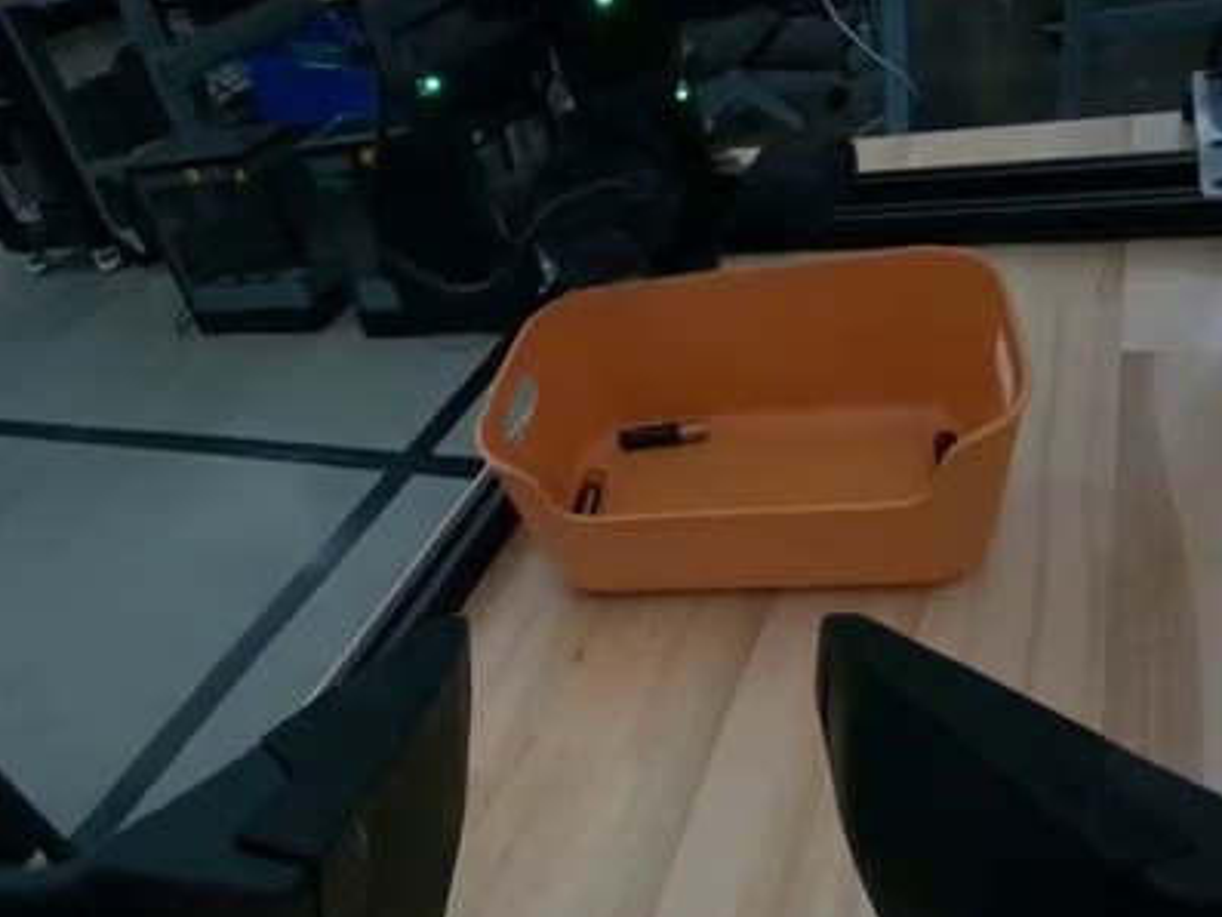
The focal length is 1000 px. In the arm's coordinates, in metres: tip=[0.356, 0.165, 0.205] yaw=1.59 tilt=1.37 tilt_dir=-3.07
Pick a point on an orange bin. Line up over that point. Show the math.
Orange bin: pixel (752, 432)
Spot straight below the gripper: below the image
Error right in the image ≈ 0.047 m
Error up in the image ≈ 0.328 m
Image right, in the arm's axes = (cos(yaw), sin(yaw)) = (cos(1.59), sin(1.59)) = (-0.019, 1.000)
Image up, in the arm's axes = (-sin(yaw), cos(yaw)) = (-1.000, -0.019)
Move = error right * image right + error up * image up = 0.047 * (-0.019, 1.000) + 0.328 * (-1.000, -0.019) = (-0.329, 0.041) m
Goal = tip + move = (0.356, 0.165) + (-0.329, 0.041) = (0.027, 0.206) m
Distance to move = sqrt((-0.329)^2 + 0.041^2) = 0.332 m
Lined up before moving (within 0.02 m)? 0.332 >= 0.02, so no
